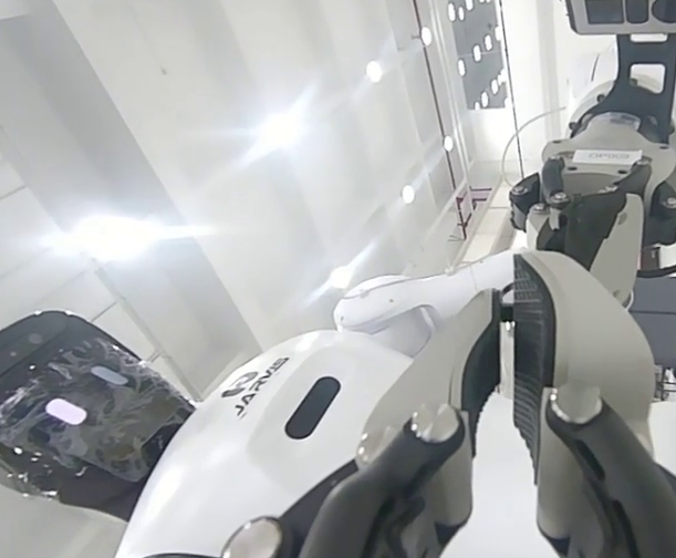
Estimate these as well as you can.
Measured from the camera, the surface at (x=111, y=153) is 4.39 meters away.
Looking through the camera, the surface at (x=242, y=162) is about 4.86 meters away.
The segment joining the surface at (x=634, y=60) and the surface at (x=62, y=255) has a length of 4.46 meters.
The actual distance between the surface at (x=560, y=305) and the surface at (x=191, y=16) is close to 4.98 meters.
